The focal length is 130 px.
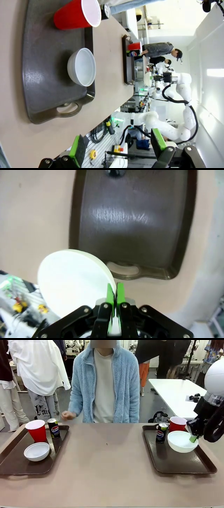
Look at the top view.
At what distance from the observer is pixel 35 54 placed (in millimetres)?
249

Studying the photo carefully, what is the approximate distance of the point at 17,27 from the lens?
0.630 feet

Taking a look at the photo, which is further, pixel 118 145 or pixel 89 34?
pixel 118 145

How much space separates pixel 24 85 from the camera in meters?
0.223

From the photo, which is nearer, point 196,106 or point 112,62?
point 112,62

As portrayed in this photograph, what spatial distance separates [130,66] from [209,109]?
9.270 feet

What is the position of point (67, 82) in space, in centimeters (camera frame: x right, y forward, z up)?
(-13.1, 36.1, 1.0)

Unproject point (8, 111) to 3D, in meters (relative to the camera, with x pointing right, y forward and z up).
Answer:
(-0.201, 0.185, -0.049)

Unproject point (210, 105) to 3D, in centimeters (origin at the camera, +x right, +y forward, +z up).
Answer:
(248.4, 249.1, -48.5)

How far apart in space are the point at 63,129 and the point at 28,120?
5.08 inches

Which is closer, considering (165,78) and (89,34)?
(89,34)

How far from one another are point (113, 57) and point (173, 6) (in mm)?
4018

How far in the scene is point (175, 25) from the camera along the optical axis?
3.661 meters

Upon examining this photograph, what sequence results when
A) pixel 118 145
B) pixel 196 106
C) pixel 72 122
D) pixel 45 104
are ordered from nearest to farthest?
1. pixel 45 104
2. pixel 72 122
3. pixel 118 145
4. pixel 196 106

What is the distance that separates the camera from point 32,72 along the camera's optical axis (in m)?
0.244

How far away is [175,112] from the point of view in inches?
158.19

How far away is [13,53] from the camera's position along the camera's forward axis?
0.632 feet

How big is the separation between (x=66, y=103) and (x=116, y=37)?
585mm

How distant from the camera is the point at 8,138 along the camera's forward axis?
0.175 meters

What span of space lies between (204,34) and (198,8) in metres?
1.186

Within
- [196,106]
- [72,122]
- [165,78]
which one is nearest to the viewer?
[72,122]

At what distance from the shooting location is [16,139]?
0.193 meters

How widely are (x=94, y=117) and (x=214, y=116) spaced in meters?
3.054
